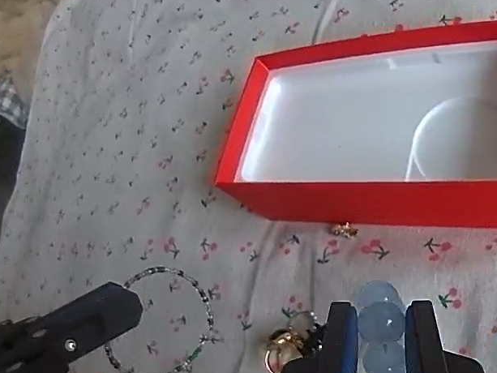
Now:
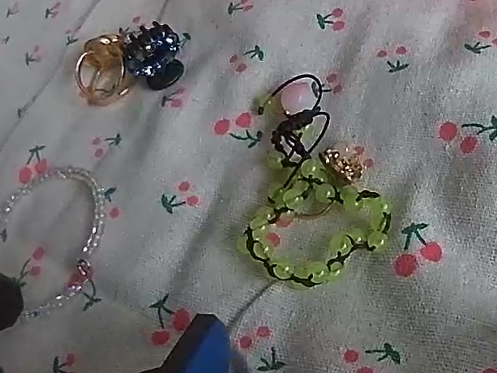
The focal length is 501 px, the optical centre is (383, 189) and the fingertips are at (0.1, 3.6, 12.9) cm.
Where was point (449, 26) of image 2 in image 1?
out of view
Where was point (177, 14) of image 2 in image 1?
[326, 296]
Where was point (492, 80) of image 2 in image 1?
out of view
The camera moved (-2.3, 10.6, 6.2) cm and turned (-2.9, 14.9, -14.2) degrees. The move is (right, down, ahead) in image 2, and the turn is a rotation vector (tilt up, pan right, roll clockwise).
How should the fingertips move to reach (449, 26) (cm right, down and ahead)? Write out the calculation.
Same point in image 1: out of view, so can't triangulate
Depth by eye ≈ 17.6 cm
Right of the camera ≈ 2.4 cm
Down from the camera ≈ -6.0 cm
From the fingertips = (right, down, depth) − fingertips = (2.4, -6.0, 17.6) − (0.1, 3.6, 12.9) = (2.3, -9.6, 4.7) cm
Would the fingertips close on that exact spot? no
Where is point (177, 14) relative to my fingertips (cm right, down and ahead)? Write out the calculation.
Same point in image 1: (326, 296)
Lens distortion: too large to triangulate
Depth by eye ≈ 19.6 cm
Right of the camera ≈ -9.0 cm
Down from the camera ≈ -7.7 cm
From the fingertips = (right, down, depth) − fingertips = (-9.0, -7.7, 19.6) − (0.1, 3.6, 12.9) = (-9.1, -11.3, 6.7) cm
Would the fingertips close on that exact spot? no
